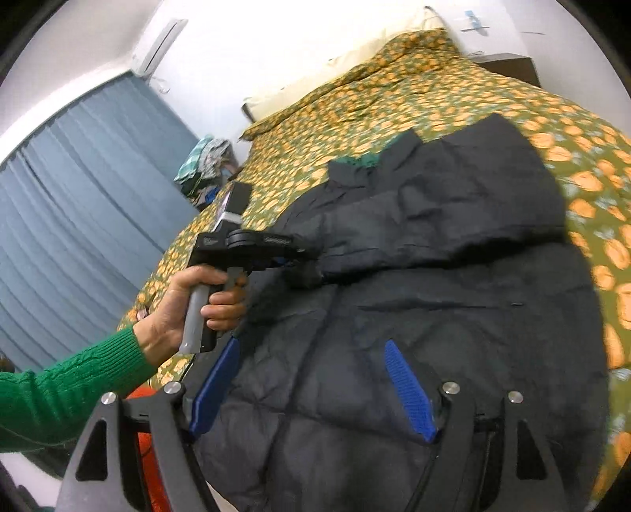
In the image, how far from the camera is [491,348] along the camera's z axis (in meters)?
0.126

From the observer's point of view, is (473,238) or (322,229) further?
(322,229)

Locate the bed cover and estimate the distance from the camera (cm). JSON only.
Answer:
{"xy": [433, 91], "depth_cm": 65.9}

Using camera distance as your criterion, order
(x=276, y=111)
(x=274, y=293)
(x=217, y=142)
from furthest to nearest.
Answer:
(x=217, y=142) → (x=276, y=111) → (x=274, y=293)

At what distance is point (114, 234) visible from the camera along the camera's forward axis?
4.754 feet

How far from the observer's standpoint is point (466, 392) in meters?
0.063

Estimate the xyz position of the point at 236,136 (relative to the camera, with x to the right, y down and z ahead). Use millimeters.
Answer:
(-733, -1342, 2045)

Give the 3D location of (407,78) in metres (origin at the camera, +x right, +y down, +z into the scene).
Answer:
(0.516, -1.043, 0.911)

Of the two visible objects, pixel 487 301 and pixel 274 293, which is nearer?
pixel 487 301

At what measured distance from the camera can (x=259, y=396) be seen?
0.719 ft

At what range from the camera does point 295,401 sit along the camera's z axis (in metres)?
0.189

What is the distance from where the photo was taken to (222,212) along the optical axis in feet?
0.847

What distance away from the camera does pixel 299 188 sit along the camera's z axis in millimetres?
630

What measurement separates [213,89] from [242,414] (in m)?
2.450

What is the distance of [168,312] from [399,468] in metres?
0.265

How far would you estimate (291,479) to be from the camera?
133 millimetres

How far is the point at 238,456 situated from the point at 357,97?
149.4 centimetres

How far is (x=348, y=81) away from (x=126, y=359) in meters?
1.618
